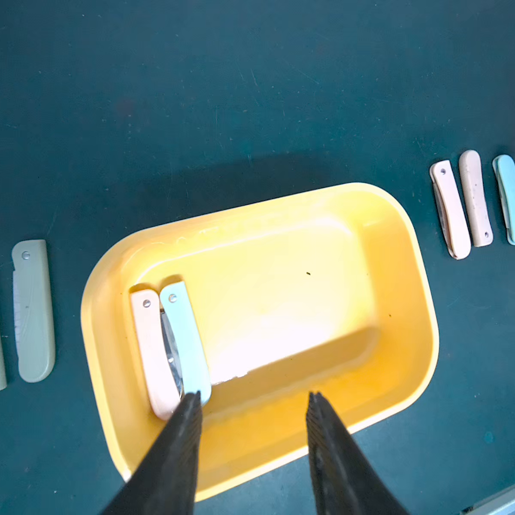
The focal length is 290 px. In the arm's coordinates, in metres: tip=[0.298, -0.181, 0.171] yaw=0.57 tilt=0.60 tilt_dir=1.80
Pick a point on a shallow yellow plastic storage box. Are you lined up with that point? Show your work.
Shallow yellow plastic storage box: pixel (302, 271)
Where the gripper would land, going straight down: (216, 332)
Error right in the picture ≈ 0.078 m
Error up in the picture ≈ 0.049 m
Picture right, in the arm's axes = (cos(yaw), sin(yaw)) = (cos(0.57), sin(0.57)) = (0.842, 0.540)
Picture up, in the arm's axes = (-sin(yaw), cos(yaw)) = (-0.540, 0.842)
Move = error right × picture right + error up × picture up = 0.078 × (0.842, 0.540) + 0.049 × (-0.540, 0.842) = (0.039, 0.083) m
Target = tip + move = (0.298, -0.181) + (0.039, 0.083) = (0.337, -0.098) m
Length of the move = √(0.039² + 0.083²) = 0.092 m
Lined up (within 0.02 m)? 0.092 ≥ 0.02, so no
